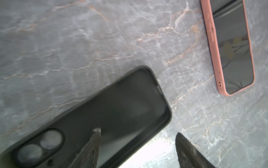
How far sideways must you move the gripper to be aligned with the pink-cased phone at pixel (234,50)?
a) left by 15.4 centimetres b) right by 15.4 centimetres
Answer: b
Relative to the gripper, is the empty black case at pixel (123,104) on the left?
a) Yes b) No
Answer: a
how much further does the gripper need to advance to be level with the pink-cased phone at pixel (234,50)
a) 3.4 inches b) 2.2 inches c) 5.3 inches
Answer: a
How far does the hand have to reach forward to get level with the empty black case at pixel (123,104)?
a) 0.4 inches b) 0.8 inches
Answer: b
